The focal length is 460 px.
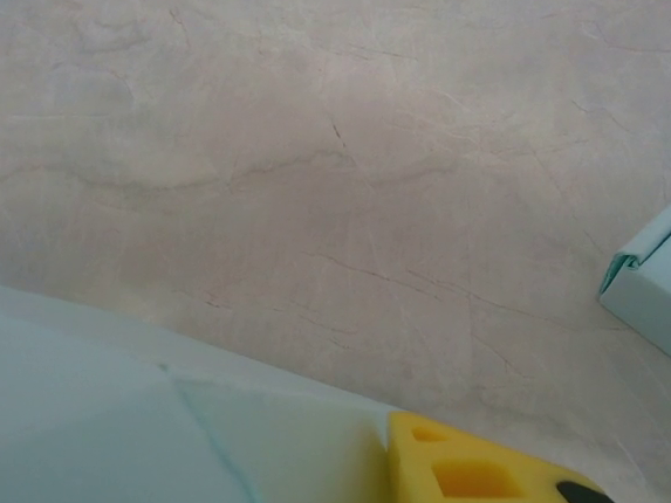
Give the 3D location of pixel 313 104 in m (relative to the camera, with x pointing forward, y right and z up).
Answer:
(0.270, -0.013, 0.086)

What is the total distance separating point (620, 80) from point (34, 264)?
34.4 cm

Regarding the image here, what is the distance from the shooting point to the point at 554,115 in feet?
0.726

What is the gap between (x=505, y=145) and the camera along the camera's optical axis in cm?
22.3

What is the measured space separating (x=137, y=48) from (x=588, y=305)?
343 millimetres

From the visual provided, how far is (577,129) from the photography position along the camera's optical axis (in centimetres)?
21.5

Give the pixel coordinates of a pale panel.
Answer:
(122,436)

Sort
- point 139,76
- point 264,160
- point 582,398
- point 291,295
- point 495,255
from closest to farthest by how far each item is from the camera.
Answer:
point 582,398 → point 495,255 → point 291,295 → point 264,160 → point 139,76

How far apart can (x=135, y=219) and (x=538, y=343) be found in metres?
0.230

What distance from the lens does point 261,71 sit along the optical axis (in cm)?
29.4

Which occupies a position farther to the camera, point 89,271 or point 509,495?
point 89,271

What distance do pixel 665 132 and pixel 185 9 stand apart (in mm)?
321

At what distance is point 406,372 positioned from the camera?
0.195 m

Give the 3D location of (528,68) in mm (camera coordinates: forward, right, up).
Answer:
(236, 99, 94)

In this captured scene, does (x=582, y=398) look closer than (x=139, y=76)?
Yes

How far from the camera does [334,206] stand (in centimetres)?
23.8

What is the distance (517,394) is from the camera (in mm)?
179

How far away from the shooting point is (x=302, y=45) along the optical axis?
11.51 inches
